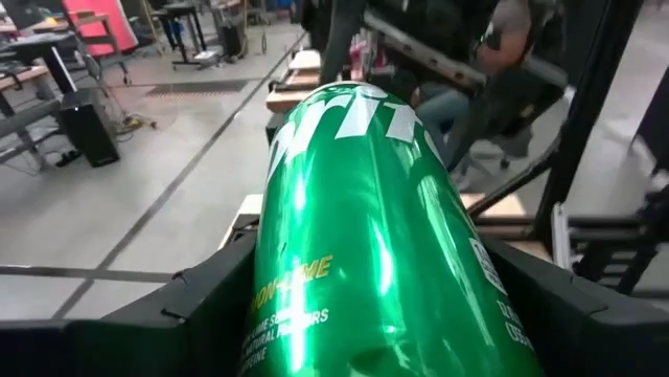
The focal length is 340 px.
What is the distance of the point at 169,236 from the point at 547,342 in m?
2.476

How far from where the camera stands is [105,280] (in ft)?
6.530

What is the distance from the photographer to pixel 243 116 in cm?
368.7

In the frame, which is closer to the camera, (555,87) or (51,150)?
(555,87)

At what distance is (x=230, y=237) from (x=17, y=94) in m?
3.491

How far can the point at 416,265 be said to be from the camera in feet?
0.228

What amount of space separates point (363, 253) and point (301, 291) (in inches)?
0.58

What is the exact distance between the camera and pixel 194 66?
17.377 feet

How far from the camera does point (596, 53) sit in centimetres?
54.8

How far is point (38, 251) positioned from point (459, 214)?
2984 mm

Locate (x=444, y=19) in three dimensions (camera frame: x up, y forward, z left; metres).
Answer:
(0.110, 0.216, -0.069)

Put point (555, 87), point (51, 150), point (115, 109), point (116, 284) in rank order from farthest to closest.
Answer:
point (115, 109), point (51, 150), point (116, 284), point (555, 87)

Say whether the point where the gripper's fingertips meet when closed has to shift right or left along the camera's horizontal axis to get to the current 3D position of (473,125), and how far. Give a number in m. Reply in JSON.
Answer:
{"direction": "right", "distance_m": 0.075}

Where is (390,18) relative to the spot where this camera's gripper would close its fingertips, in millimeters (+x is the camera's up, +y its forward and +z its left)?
(133, 113, -25)

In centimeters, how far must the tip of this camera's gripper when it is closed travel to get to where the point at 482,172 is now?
260.8

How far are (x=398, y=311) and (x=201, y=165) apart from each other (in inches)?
122.80

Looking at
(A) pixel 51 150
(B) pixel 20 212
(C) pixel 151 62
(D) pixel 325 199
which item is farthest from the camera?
(C) pixel 151 62

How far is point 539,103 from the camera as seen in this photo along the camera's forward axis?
216mm

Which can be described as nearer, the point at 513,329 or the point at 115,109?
the point at 513,329

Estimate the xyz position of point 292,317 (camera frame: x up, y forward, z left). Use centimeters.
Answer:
(-2.5, 6.6, 0.9)

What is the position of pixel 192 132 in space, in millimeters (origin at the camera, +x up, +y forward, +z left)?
(609, 3502, 1492)

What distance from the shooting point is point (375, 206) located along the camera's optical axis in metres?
0.079

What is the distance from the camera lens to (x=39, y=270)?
2.099m

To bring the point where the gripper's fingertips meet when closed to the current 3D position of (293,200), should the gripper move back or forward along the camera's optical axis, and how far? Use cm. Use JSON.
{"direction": "back", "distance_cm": 2.3}

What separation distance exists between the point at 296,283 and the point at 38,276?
2.743 meters

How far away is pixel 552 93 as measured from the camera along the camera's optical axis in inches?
8.37

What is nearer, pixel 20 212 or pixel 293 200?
pixel 293 200
